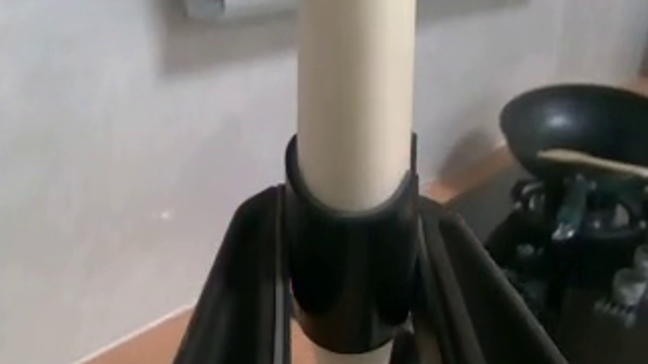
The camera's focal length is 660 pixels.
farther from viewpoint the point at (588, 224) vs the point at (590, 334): point at (588, 224)
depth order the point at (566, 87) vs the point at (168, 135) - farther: point at (566, 87)
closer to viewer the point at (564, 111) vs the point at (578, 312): point at (578, 312)
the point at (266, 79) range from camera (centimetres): 90
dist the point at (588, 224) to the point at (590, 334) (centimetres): 24
